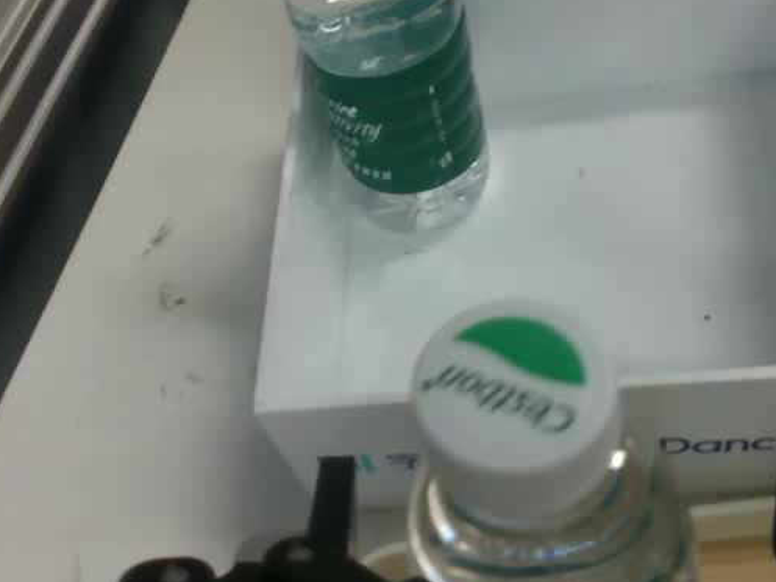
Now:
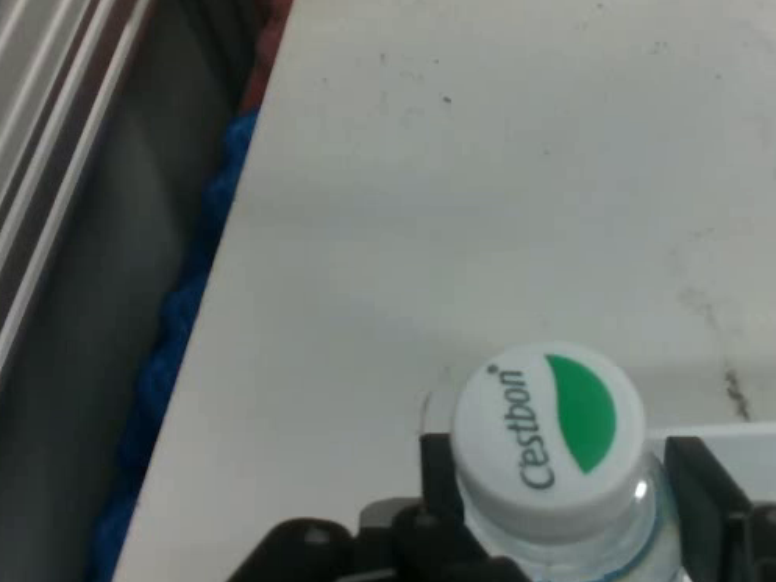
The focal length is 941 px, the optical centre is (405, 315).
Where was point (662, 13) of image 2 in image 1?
out of view
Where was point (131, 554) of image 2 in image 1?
[121, 162]
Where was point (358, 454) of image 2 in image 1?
[291, 92]
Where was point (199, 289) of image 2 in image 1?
hidden
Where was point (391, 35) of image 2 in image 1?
out of view
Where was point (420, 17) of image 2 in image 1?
out of view
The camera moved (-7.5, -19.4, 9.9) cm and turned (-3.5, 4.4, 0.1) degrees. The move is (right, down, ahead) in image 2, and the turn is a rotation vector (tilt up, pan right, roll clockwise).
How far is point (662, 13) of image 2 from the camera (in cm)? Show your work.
Match in image 1: out of view, so can't triangulate
Depth ≈ 44.9 cm
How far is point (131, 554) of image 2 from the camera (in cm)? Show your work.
Match in image 1: (121, 162)
Lens distortion: small
With the camera's turn undone = (121, 162) rotated by (3.5, -4.4, -0.1) degrees = (36, 98)
Disparity in y = 98 - 554 = -456 px
Pixels from centre = 98 - 315 = -217 px
Depth = (focal length * move down - pixels from centre * move ahead) / disparity = (941 * (-19.4) - (-217) * 9.9) / (-456) = (-18255.4 - (-2148.3)) / (-456) = -16107.1 / (-456) = 35.3 cm
